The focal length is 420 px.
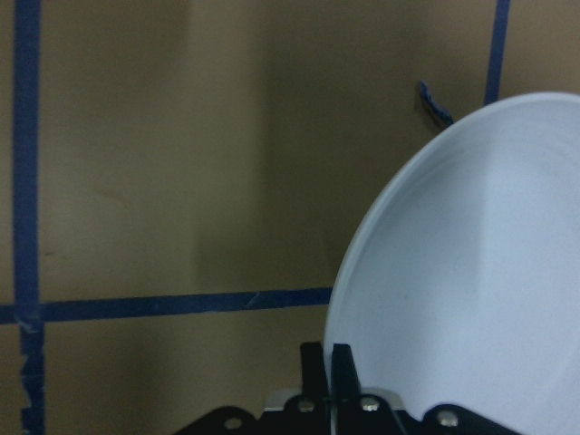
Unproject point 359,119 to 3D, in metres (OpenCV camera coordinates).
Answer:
(0.037, -0.055, 0.231)

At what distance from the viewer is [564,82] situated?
27.1cm

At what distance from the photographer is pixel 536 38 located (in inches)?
10.23

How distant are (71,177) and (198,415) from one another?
0.458ft

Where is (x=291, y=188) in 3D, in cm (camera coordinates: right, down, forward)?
(-0.1, -1.7, 22.5)

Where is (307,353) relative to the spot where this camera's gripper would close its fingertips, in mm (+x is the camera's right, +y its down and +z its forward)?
(-7, -10, -12)

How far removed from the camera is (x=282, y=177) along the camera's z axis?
0.222 meters

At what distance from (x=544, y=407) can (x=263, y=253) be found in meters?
0.170

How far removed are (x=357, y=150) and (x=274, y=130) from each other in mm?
49

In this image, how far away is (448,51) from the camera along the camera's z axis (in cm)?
24.2

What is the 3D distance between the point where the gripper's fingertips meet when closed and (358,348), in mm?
35

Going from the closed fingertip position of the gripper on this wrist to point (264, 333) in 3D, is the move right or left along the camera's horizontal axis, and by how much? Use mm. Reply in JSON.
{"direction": "left", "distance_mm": 28}

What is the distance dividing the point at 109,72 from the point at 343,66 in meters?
0.117

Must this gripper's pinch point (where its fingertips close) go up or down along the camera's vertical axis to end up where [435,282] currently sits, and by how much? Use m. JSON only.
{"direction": "up", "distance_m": 0.027}

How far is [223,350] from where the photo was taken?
0.226 meters

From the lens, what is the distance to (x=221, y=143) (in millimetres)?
210

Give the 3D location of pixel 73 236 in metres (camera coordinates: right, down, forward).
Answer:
(-0.102, 0.008, 0.196)

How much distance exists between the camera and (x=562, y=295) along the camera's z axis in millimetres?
217

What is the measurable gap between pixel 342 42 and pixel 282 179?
0.079 metres

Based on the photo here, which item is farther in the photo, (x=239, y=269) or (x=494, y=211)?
(x=239, y=269)

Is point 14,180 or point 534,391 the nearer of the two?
point 14,180

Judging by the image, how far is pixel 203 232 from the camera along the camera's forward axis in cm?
21.4

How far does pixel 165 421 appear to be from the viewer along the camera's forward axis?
222mm

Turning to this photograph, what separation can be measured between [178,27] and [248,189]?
8.4cm
